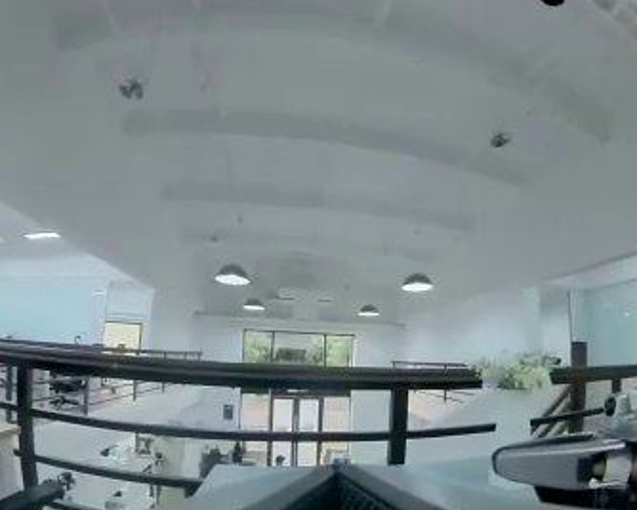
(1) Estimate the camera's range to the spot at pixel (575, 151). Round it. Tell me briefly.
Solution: That's 3.0 m.
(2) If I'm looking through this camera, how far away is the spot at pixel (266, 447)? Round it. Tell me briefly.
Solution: Looks like 6.4 m.
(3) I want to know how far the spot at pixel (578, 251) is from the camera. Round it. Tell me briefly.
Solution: 3.2 m, roughly.
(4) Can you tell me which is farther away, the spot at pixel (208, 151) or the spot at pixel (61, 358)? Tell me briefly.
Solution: It's the spot at pixel (208, 151).
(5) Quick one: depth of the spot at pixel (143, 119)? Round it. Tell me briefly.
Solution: It's about 3.2 m away.
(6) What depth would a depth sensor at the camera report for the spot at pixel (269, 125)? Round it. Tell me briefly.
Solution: 3.5 m or so.
